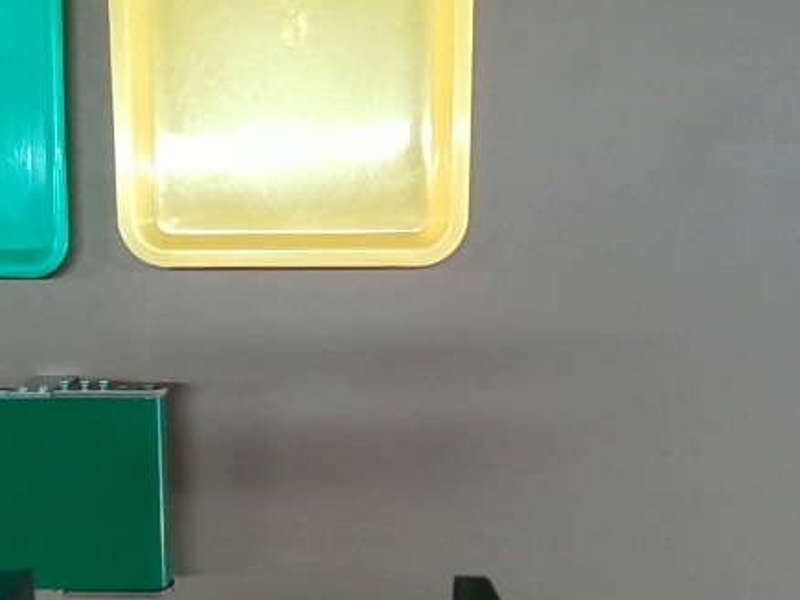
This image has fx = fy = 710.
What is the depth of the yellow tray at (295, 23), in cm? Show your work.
Actual span ≈ 26.3 cm
Edges: (113, 78), (469, 78)
Span in the image = 469 - 113 = 356 px
Distance from the camera = focal length * actual span / span in the image = 710 * 26.3 / 356 = 52.5 cm
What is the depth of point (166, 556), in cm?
54.0
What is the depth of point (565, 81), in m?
0.545
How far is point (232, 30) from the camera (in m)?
0.540
